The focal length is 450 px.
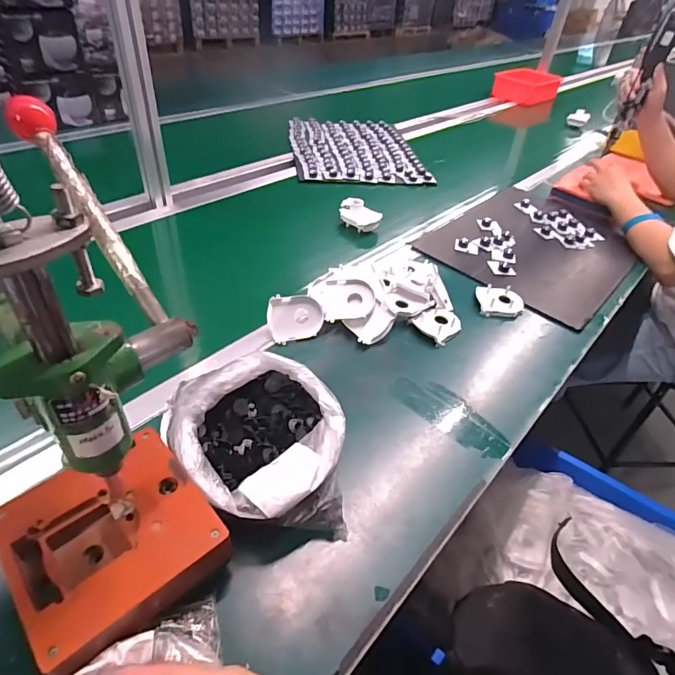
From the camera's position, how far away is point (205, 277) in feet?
3.478

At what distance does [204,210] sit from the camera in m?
0.998

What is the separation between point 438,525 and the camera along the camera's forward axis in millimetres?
476

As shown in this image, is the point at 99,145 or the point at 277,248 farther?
the point at 99,145

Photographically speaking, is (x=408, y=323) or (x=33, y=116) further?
(x=408, y=323)

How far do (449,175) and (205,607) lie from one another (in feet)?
3.672

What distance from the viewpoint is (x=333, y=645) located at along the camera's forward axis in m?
0.392

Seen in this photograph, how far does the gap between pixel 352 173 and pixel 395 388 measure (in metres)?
0.686

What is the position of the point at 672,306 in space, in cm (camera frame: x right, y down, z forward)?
(75.3, -7.0, 100.5)

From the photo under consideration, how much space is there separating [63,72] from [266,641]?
131.4 cm

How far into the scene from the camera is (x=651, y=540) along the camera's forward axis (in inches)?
26.71

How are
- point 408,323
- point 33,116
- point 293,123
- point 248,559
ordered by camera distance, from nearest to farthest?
point 33,116
point 248,559
point 408,323
point 293,123

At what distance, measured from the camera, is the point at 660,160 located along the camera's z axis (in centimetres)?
113.9

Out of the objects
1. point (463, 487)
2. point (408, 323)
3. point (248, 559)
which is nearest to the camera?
point (248, 559)

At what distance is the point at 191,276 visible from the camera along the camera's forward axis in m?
1.047

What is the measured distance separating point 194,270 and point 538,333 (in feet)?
2.456

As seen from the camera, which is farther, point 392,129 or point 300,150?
point 392,129

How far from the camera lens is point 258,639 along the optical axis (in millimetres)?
397

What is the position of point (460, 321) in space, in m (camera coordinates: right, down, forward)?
(0.204, -0.027, 0.741)

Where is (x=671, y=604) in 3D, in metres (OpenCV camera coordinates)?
(0.476, 0.380, 0.636)

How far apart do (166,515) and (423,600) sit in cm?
41.7

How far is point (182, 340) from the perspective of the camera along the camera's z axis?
0.350 m

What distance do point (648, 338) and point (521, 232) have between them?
0.412 m
